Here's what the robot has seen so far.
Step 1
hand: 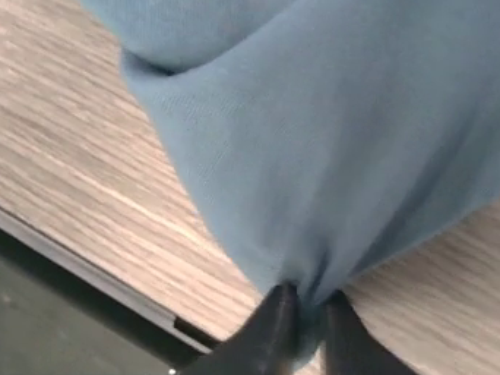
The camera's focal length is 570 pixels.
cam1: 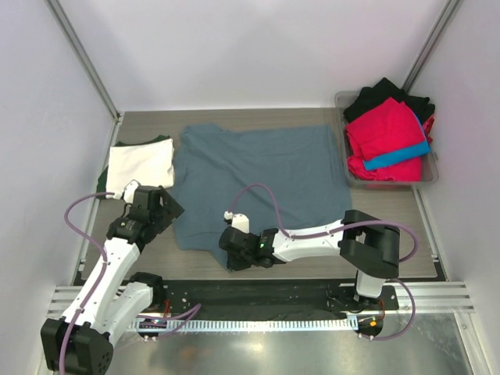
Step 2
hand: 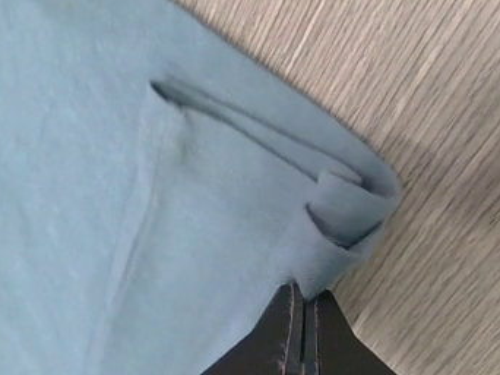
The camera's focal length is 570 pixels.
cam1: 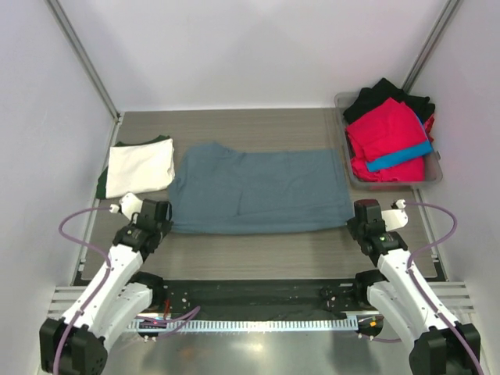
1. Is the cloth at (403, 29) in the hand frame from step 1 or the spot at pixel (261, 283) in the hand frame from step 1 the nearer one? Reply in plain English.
The cloth at (403, 29) in the hand frame from step 1 is closest.
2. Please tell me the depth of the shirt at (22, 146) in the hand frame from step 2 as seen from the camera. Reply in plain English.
Close to 10.9 in.
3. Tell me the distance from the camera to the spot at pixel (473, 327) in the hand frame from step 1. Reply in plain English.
Looks like 5.2 in.
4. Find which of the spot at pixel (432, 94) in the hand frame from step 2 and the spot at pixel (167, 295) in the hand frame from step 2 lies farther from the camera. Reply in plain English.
The spot at pixel (167, 295) in the hand frame from step 2 is more distant.
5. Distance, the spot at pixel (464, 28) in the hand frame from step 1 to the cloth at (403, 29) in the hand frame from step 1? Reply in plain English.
Around 0.5 in.
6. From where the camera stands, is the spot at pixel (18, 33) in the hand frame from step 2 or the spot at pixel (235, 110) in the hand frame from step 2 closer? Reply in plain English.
The spot at pixel (235, 110) in the hand frame from step 2 sits closer.
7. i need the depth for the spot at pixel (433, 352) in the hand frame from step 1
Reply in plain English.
I'd estimate 5.5 in.
